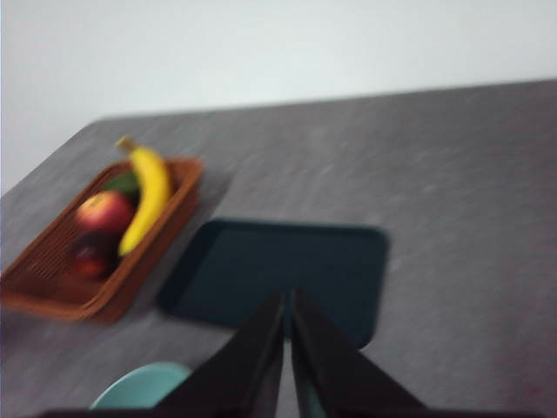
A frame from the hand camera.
How much more must the gripper move forward for its fingers to be level with the dark tray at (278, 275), in inches? Answer: 12.0 in
How far do I need to slide sideways to line up with the dark tray, in inches? Answer: Left: 0.3 in
